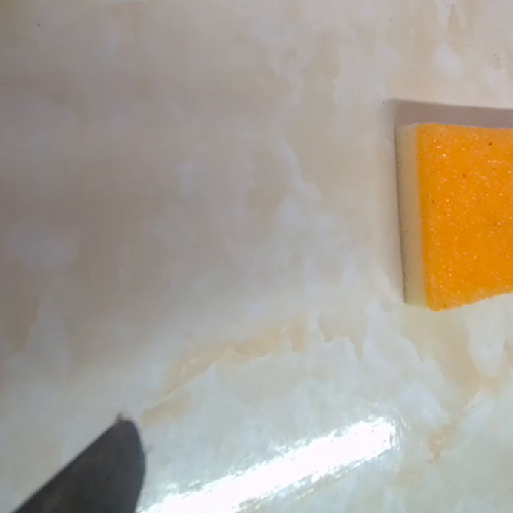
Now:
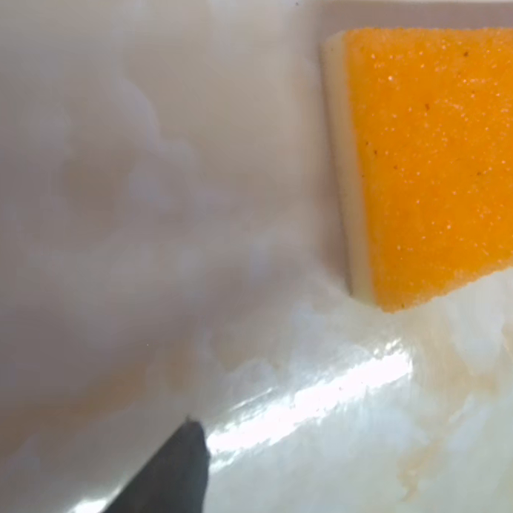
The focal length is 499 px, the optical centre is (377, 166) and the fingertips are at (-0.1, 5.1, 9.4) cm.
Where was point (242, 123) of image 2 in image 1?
[347, 176]
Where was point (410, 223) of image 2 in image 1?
[451, 251]
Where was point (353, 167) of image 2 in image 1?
[415, 211]
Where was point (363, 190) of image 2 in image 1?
[422, 227]
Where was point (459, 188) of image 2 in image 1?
[482, 232]
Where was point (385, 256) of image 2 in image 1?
[434, 271]
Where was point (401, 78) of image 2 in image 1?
[450, 156]
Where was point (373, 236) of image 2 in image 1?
[427, 257]
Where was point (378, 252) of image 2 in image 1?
[430, 268]
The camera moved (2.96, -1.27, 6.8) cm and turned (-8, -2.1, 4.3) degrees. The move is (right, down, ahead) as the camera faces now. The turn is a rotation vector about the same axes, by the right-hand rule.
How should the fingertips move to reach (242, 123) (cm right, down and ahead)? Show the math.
Same point in image 1: (347, 176)
Lens distortion: small
With the camera's turn undone = (347, 176) rotated by (8, 2.1, -4.3) degrees = (363, 108)
Shift in x = 363 - 242 = 121 px
Pixels from centre = 363 - 377 = -14 px
Depth = (focal length * move right - pixels from centre * move ahead) / shift = (499 * 2.96 - (-14) * 6.8) / 121 = (1477.04 - (-95.2)) / 121 = 1572.24 / 121 = 13.0 cm
Right of the camera = (x - centre x) * depth / focal length = (242 - 377) * 13.0 / 499 = -3.5 cm
Down from the camera = (y - centre y) * depth / focal length = (123 - 166) * 13.0 / 499 = -1.1 cm
From the fingertips = (right, down, depth) - fingertips = (-3.5, -1.1, 13.0) - (-0.1, 5.1, 9.4) = (-3.4, -6.2, 3.6) cm
Between the fingers? no
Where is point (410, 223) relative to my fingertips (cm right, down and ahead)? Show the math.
Same point in image 1: (451, 251)
Lens distortion: small
With the camera's turn undone = (451, 251) rotated by (8, 2.1, -4.3) degrees = (472, 174)
Shift in x = 472 - 410 = 62 px
Pixels from centre = 472 - 377 = 95 px
Depth = (focal length * move right - pixels from centre * move ahead) / shift = (499 * 2.96 - 95 * 6.8) / 62 = (1477.04 - 646) / 62 = 831.04 / 62 = 13.4 cm
Right of the camera = (x - centre x) * depth / focal length = (410 - 377) * 13.4 / 499 = 0.9 cm
Down from the camera = (y - centre y) * depth / focal length = (223 - 166) * 13.4 / 499 = 1.5 cm
From the fingertips = (right, down, depth) - fingertips = (0.9, 1.5, 13.4) - (-0.1, 5.1, 9.4) = (1.0, -3.6, 4.0) cm
Between the fingers? no
